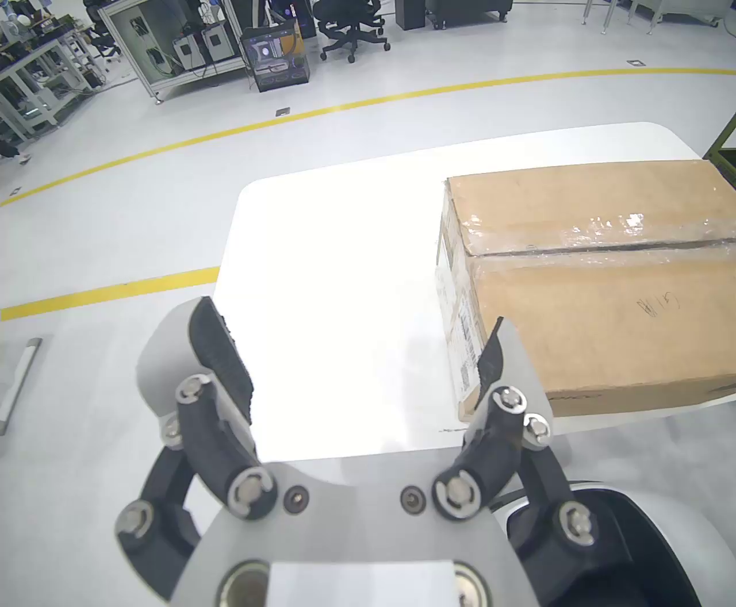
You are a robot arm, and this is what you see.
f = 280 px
Looking from the camera, how much further away is the spot at (463, 29) than the spot at (437, 173) (m)?

2.249 m

Which is further into the scene, the spot at (72, 116) or the spot at (538, 340)?

The spot at (72, 116)

Of the spot at (493, 166) and the spot at (97, 463), which lies nearer to the camera?

The spot at (493, 166)

Estimate the distance from the camera to the spot at (537, 57). [m]

2.256 m

